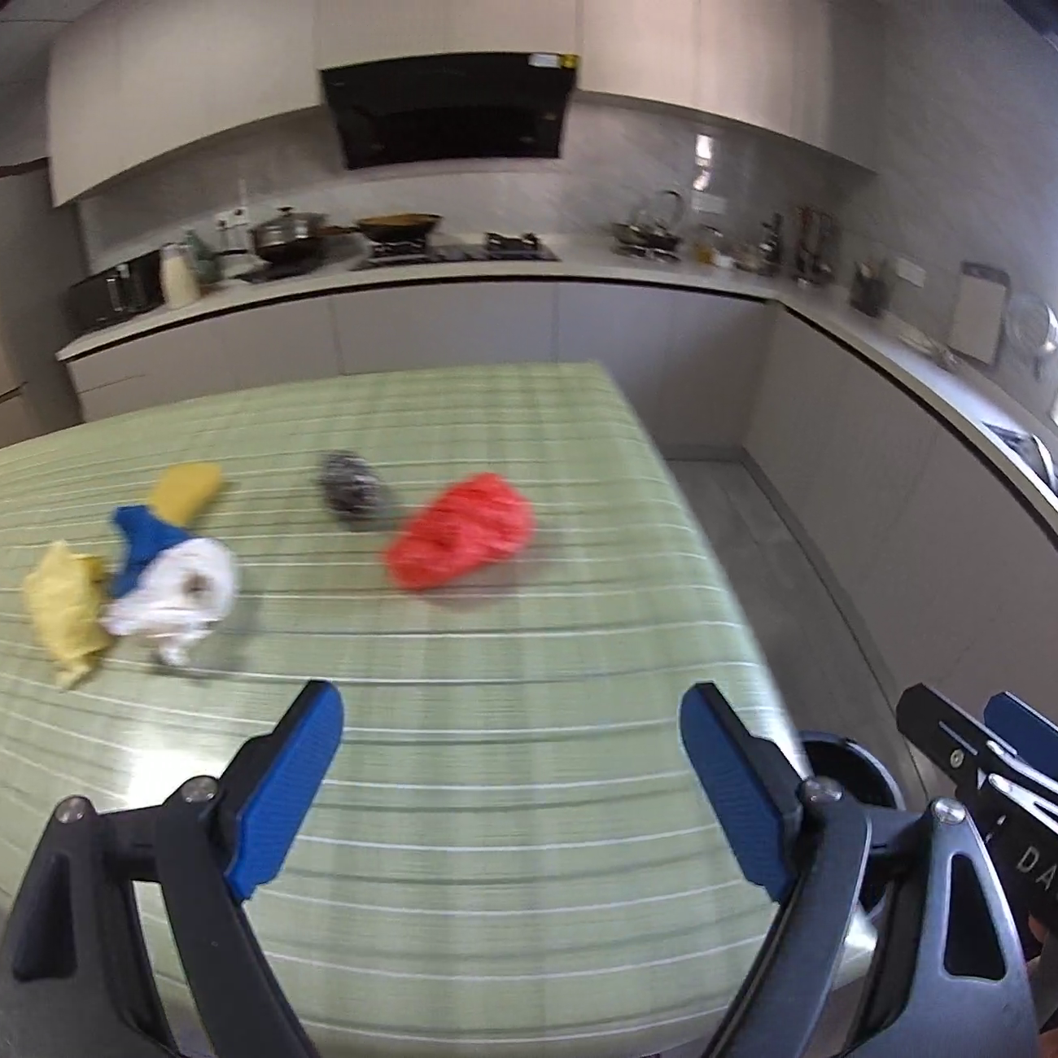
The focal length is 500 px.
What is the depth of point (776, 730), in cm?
25.2
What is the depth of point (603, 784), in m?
0.235
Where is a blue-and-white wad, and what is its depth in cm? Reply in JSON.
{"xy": [175, 583], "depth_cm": 27.7}
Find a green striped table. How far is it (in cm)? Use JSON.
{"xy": [521, 652], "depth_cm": 29.8}
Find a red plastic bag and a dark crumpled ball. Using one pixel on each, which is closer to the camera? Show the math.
Red plastic bag: at (460, 534), depth ≈ 31.9 cm
Dark crumpled ball: at (351, 483), depth ≈ 36.6 cm
Depths: 31.9 < 36.6
Closer to the camera: red plastic bag
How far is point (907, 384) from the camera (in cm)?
93.9
